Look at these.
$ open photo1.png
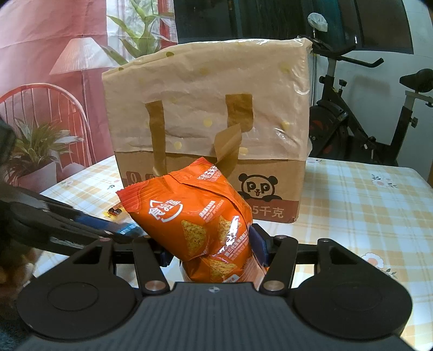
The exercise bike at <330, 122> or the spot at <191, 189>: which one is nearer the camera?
the spot at <191, 189>

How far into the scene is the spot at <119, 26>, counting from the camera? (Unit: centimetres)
52.2 cm

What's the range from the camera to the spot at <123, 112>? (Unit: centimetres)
26.5 cm

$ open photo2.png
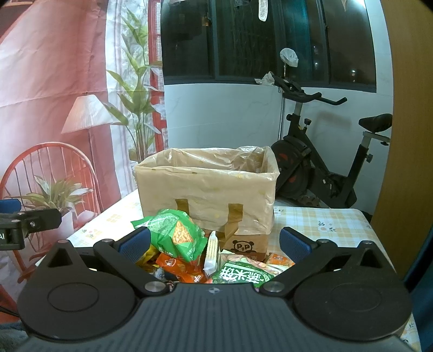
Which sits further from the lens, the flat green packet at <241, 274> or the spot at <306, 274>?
the flat green packet at <241, 274>

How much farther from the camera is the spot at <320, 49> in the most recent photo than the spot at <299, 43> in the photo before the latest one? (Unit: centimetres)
118.8 cm

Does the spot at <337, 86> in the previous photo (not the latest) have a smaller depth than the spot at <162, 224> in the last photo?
no

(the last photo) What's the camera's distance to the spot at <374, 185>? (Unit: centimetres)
107.5 cm

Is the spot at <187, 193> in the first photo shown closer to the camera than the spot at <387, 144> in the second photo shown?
yes

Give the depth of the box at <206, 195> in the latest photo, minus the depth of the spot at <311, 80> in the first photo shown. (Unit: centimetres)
-102.7 cm

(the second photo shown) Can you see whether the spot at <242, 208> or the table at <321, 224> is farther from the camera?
the table at <321, 224>

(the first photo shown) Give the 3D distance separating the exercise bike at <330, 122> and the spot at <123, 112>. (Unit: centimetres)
125.1 cm

